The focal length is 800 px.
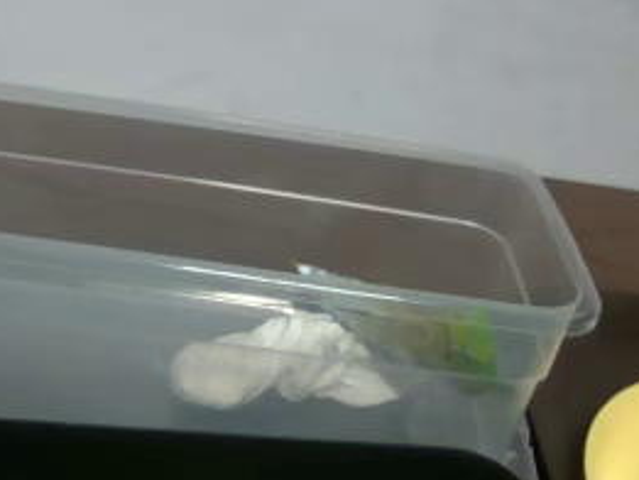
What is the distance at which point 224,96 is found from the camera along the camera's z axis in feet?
1.929

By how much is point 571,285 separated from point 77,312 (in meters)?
0.168

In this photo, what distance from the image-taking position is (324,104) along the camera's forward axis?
59.0 cm

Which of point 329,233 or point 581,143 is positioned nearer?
point 329,233

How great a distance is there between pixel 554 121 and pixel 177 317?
0.413m

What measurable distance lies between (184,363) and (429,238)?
0.153m

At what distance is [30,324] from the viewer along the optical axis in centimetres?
26.6

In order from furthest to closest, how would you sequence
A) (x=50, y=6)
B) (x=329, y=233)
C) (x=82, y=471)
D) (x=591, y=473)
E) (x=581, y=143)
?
(x=581, y=143)
(x=50, y=6)
(x=329, y=233)
(x=591, y=473)
(x=82, y=471)

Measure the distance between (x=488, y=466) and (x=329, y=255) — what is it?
14.2 centimetres

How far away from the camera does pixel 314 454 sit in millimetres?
273

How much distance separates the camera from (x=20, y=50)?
22.61 inches

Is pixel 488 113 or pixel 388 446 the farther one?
pixel 488 113

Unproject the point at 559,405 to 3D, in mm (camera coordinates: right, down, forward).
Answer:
(114, 79, 375)

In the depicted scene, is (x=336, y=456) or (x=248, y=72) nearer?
(x=336, y=456)

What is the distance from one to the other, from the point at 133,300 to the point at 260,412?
0.062 meters

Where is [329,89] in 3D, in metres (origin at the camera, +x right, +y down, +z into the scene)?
(0.007, -0.109, 0.585)

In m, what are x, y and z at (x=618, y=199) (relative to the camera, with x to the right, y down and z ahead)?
(0.223, -0.030, 0.597)

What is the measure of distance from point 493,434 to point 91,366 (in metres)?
0.148

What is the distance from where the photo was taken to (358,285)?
25.9cm

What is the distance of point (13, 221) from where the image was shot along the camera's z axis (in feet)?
1.249

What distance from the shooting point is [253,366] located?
0.892 ft

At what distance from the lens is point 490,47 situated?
569mm

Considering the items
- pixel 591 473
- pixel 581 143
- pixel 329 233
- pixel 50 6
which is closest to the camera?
pixel 591 473
